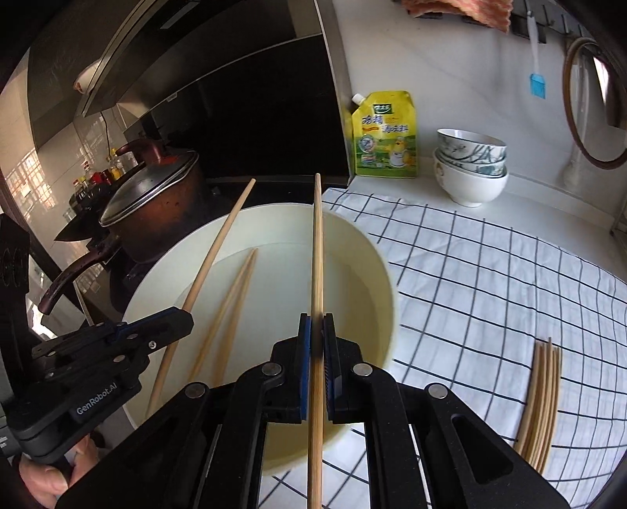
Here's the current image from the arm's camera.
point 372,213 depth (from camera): 35.8 centimetres.
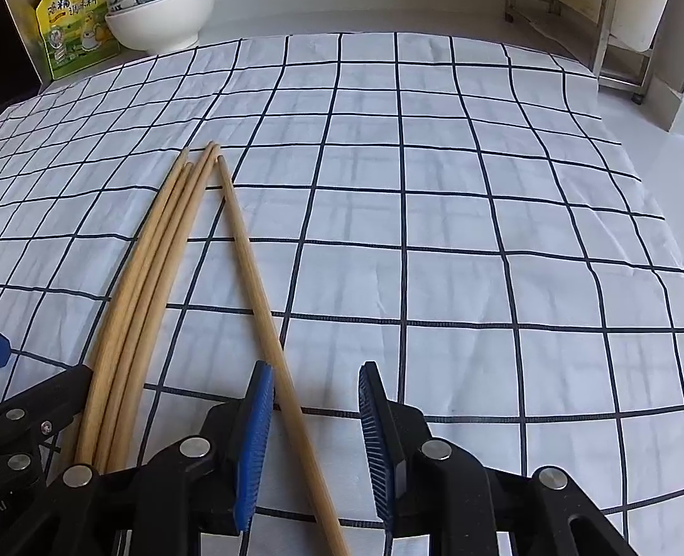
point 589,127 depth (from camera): 23.8 centimetres.
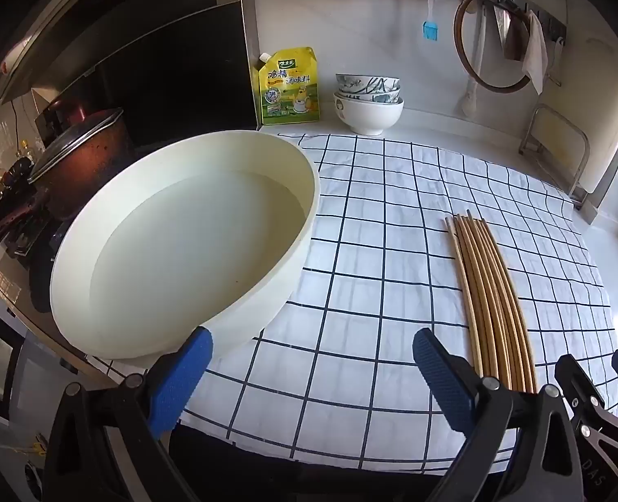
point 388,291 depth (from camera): 21.7 centimetres.
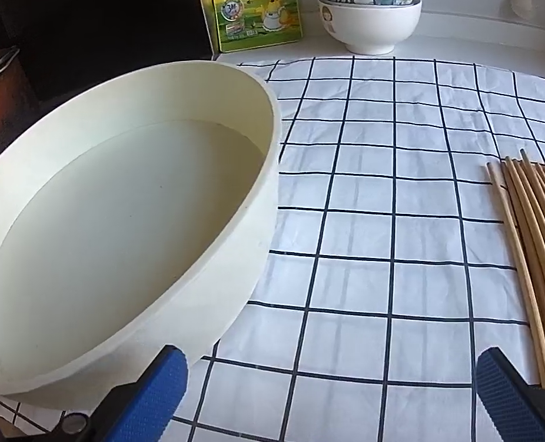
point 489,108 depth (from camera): 31.2 centimetres.
